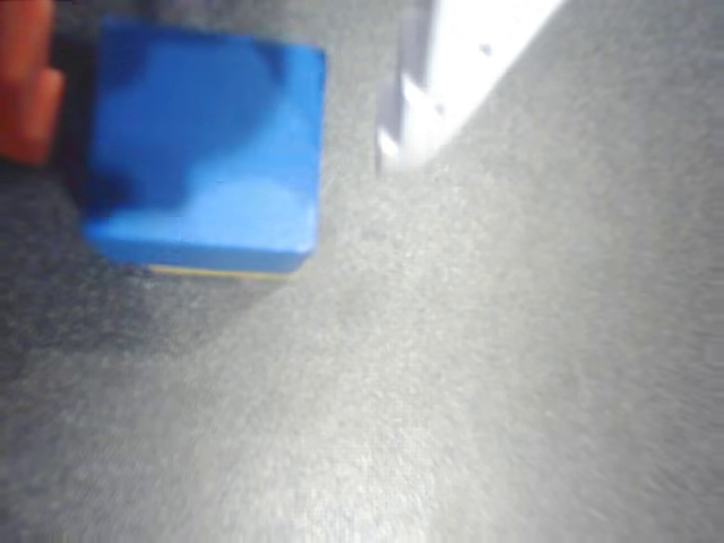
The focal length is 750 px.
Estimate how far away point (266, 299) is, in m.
0.158
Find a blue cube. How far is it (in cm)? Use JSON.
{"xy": [207, 141], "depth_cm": 10.1}
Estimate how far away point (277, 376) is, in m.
0.157
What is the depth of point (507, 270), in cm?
16.9
